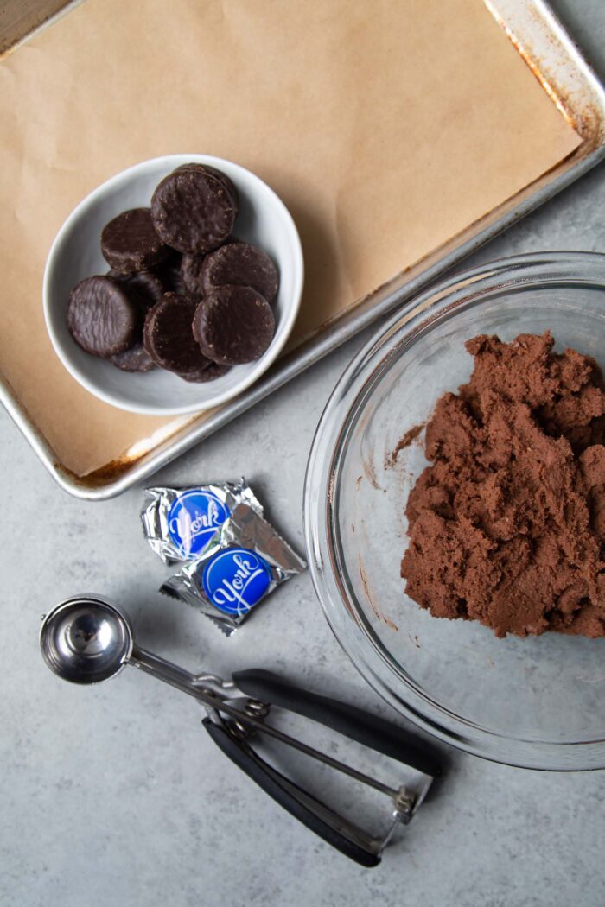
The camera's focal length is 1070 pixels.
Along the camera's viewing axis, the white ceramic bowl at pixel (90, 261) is 472 mm out.
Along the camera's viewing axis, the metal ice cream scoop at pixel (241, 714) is 478 mm out.
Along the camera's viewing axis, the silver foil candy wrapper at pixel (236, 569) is 480 mm out.
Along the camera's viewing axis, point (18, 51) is 480 mm out.
